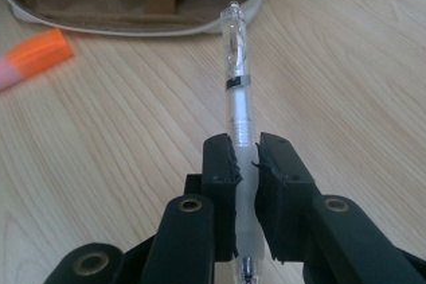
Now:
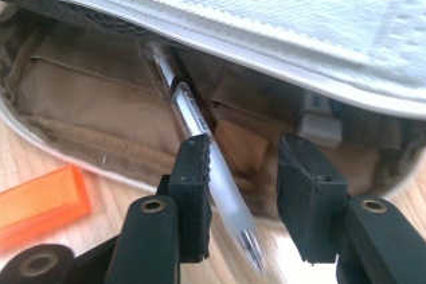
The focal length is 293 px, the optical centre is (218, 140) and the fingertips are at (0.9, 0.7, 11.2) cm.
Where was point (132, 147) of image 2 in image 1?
[99, 15]
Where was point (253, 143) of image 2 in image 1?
out of view
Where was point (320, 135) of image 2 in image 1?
out of view
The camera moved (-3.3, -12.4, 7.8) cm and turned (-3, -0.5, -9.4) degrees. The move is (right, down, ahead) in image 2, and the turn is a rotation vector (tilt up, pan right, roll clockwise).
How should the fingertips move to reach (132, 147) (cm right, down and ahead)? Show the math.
In image 1: (99, 15)
Lens distortion: small
Corrected for the turn = (99, 15) rotated by (3, 0.5, 9.4) degrees = (123, -21)
Parallax in y = -21 - 147 = -168 px
Pixels from centre = -21 - 140 = -161 px
Depth = (focal length * move down - pixels from centre * move ahead) / parallax = (293 * (-12.4) - (-161) * 7.8) / (-168) = (-3633.2 - (-1255.8)) / (-168) = -2377.4 / (-168) = 14.2 cm
Right of the camera = (x - centre x) * depth / focal length = (132 - 218) * 14.2 / 293 = -4.2 cm
Down from the camera = (y - centre y) * depth / focal length = (147 - 140) * 14.2 / 293 = 0.3 cm
From the fingertips = (right, down, depth) - fingertips = (-4.2, 0.3, 14.2) - (0.9, 0.7, 11.2) = (-5.1, -0.4, 3.0) cm
Is that point where the fingertips would close? no
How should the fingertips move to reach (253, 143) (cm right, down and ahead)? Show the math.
In image 1: out of view, so can't triangulate
Depth by eye: about 13.4 cm
Right of the camera = (x - centre x) * depth / focal length = (253 - 218) * 13.4 / 293 = 1.6 cm
Down from the camera = (y - centre y) * depth / focal length = (143 - 140) * 13.4 / 293 = 0.1 cm
From the fingertips = (right, down, depth) - fingertips = (1.6, 0.1, 13.4) - (0.9, 0.7, 11.2) = (0.7, -0.6, 2.2) cm
Is that point where the fingertips would close? no
